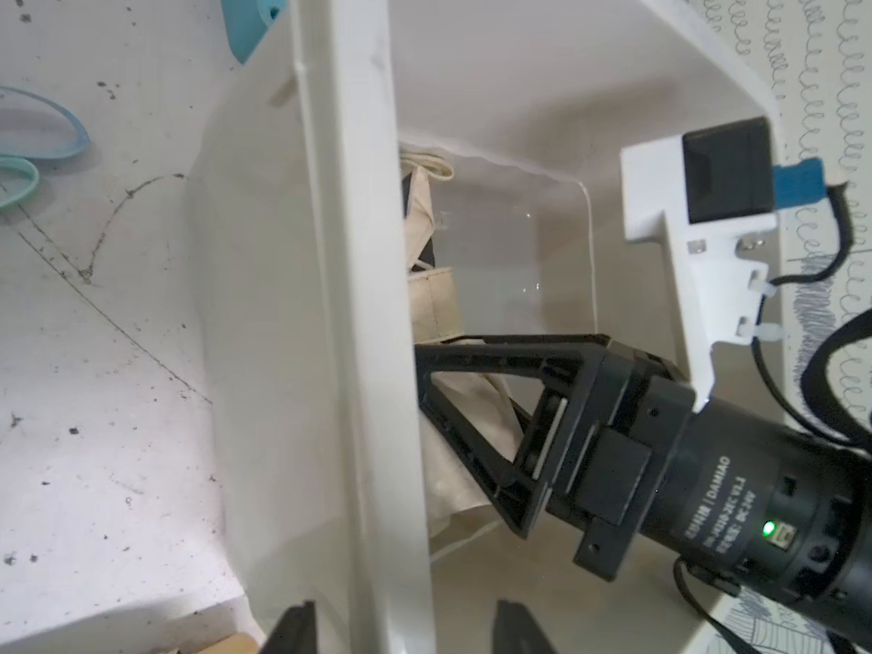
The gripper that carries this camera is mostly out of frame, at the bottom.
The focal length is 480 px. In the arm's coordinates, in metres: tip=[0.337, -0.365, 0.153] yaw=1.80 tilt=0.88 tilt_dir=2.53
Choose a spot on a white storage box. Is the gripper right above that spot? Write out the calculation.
White storage box: pixel (527, 58)
Spot straight below the gripper: (405, 633)
Error right in the picture ≈ 0.074 m
Error up in the picture ≈ 0.154 m
Picture right, in the arm's axes = (cos(yaw), sin(yaw)) = (cos(1.80), sin(1.80)) = (-0.227, 0.974)
Picture up, in the arm's axes = (-sin(yaw), cos(yaw)) = (-0.974, -0.227)
Move = error right × picture right + error up × picture up = 0.074 × (-0.227, 0.974) + 0.154 × (-0.974, -0.227) = (-0.167, 0.037) m
Target = tip + move = (0.337, -0.365) + (-0.167, 0.037) = (0.170, -0.328) m
Distance to move = √((-0.167)² + 0.037²) = 0.171 m
Lined up (within 0.02 m)? 0.171 ≥ 0.02, so no
